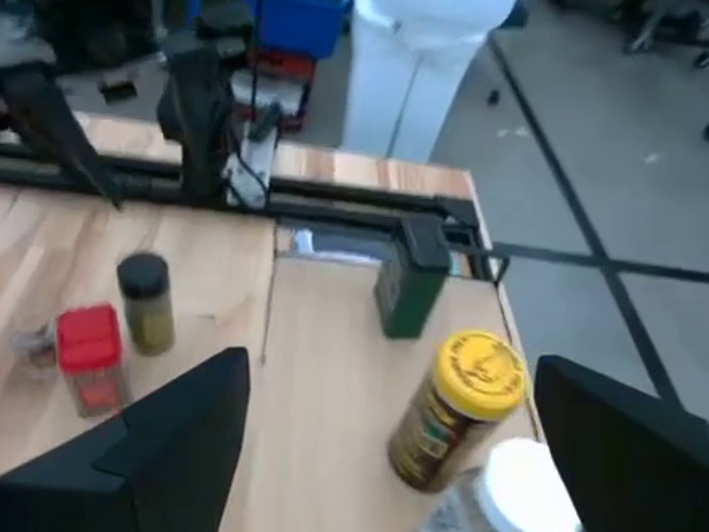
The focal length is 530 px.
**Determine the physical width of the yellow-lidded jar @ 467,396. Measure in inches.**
Around 1.6 in.

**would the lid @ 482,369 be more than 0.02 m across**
Yes.

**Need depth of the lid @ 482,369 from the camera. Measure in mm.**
Around 264 mm.

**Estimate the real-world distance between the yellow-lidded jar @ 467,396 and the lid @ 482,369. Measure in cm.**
Around 1.8 cm.

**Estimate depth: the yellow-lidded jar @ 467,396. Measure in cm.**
Around 25.4 cm.

